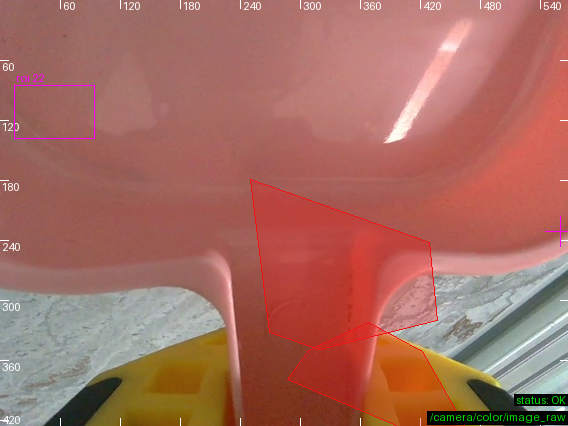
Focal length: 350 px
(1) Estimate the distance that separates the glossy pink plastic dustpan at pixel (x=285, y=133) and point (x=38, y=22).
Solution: 57 mm.
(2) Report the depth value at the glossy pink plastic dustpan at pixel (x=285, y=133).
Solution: 84 mm.
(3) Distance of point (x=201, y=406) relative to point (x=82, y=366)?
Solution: 121 mm.
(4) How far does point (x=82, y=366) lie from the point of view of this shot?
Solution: 147 mm.
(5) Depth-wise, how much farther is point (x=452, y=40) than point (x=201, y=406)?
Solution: 25 mm.
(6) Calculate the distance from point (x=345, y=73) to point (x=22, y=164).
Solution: 74 mm.
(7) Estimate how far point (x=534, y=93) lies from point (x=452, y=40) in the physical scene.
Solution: 23 mm.
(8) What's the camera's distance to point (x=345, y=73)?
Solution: 81 mm.
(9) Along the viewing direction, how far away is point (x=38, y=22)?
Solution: 72 mm.
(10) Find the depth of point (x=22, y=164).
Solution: 73 mm.
